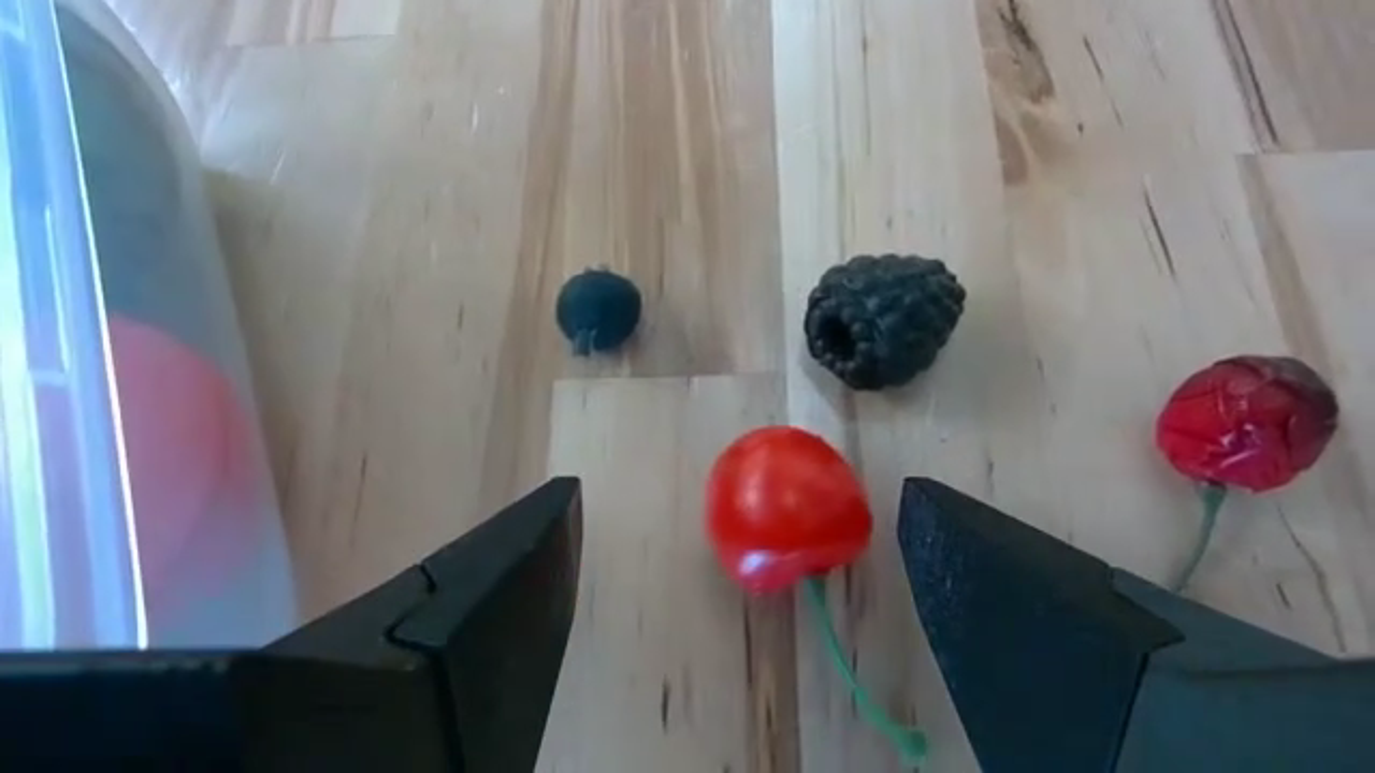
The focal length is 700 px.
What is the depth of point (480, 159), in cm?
15.0
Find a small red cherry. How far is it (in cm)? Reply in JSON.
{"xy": [789, 509], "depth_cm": 10.6}
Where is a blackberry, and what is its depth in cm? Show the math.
Pixel: (881, 323)
Edges: (804, 322), (957, 322)
Apparent size = 957 - 804 = 153 px
Real size ~ 2.5 cm
Depth = focal length * real size / apparent size = 700 * 2.5 / 153 = 11.4 cm
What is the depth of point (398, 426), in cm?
13.3
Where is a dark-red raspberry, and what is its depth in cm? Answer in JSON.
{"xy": [1245, 419], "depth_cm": 10.2}
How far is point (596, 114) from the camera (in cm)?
15.1
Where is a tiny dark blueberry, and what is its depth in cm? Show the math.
Pixel: (598, 308)
Edges: (555, 312), (641, 312)
Apparent size = 641 - 555 = 86 px
Real size ~ 1.5 cm
Depth = focal length * real size / apparent size = 700 * 1.5 / 86 = 12.2 cm
